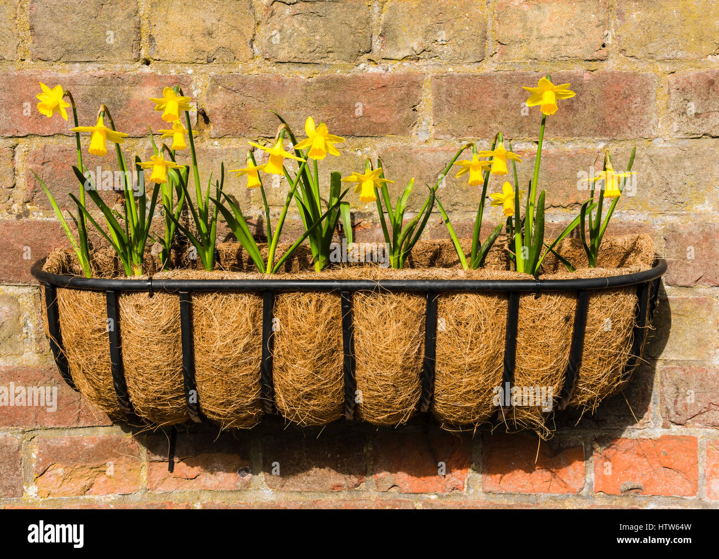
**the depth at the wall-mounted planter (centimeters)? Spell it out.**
sixty-six centimetres

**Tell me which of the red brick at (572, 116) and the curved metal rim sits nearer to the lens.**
the curved metal rim

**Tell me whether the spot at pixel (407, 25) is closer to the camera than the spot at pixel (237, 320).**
no

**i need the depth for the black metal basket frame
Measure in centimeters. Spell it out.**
sixty-five centimetres

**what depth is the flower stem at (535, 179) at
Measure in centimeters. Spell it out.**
sixty-eight centimetres

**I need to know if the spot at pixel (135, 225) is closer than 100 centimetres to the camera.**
yes

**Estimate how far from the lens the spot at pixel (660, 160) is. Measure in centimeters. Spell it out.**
seventy-seven centimetres

